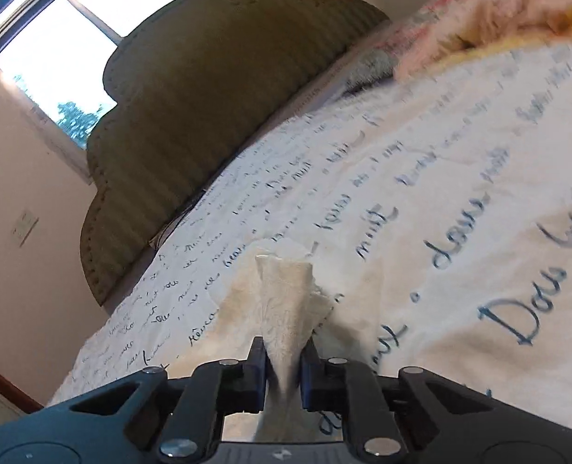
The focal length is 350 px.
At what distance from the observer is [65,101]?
1.34 metres

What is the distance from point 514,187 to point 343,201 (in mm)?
144

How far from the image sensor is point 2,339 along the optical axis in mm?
1241

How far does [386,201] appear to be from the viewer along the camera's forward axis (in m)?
0.23

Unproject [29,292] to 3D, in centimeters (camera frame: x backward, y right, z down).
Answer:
(-129.1, -120.7, 24.9)

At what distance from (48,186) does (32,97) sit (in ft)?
1.58

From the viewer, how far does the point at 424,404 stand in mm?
65

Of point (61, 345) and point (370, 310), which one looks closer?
point (370, 310)

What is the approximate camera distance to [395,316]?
0.15 m

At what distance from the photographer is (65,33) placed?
128.7 centimetres

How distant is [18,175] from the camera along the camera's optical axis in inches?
48.80

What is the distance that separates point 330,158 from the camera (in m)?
0.37

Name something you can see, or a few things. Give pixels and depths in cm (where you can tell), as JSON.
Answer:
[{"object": "window", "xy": [52, 55]}, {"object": "green scalloped headboard", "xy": [203, 107], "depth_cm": 145.8}, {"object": "pants", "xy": [286, 305]}]

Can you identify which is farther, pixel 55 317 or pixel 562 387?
pixel 55 317

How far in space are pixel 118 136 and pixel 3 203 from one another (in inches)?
25.67

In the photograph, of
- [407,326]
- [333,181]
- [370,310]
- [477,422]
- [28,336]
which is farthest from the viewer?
[28,336]

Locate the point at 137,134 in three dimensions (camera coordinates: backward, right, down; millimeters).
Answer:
(-1369, -635, -436)

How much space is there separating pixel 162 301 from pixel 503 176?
434 mm
